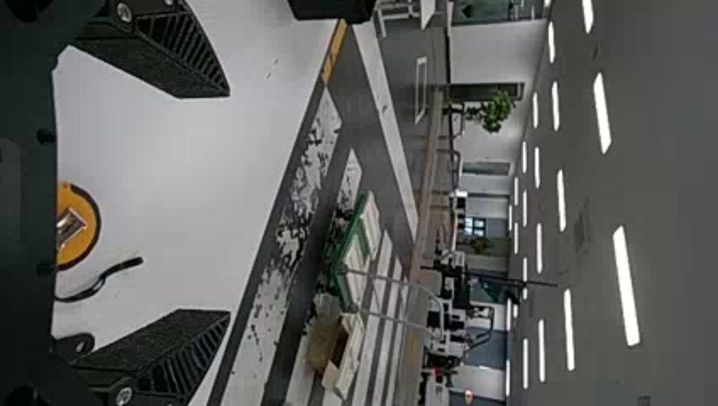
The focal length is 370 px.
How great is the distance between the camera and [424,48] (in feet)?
22.02

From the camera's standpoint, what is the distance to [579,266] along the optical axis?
5.68 m

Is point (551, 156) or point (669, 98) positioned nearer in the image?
point (669, 98)

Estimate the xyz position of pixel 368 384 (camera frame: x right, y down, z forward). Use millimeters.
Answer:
(44, 2211, 4404)

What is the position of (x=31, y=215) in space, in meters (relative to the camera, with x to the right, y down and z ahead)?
(-0.085, 0.004, 0.093)

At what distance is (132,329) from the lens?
1.315ft

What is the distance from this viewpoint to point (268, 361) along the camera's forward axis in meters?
2.12

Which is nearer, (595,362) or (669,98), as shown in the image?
(669,98)

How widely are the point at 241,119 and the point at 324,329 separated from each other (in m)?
2.42

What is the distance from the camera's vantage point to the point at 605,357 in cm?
437.4

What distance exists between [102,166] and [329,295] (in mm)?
2739

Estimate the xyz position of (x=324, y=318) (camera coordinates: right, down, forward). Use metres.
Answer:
(-0.304, 0.885, 2.762)

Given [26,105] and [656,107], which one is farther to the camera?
[656,107]

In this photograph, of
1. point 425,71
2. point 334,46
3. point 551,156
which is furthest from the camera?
point 551,156

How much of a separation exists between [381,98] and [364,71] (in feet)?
2.15

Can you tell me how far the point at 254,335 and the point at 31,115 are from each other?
2077mm

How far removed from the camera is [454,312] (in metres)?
9.75

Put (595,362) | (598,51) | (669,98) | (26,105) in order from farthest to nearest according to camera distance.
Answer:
(598,51) > (595,362) > (669,98) > (26,105)

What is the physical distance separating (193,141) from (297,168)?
1.85 m

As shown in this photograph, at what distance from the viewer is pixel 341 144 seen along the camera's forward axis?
304.1 cm

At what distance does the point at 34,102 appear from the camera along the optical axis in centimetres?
9.4

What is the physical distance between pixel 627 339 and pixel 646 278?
714mm

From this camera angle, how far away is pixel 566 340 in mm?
6023
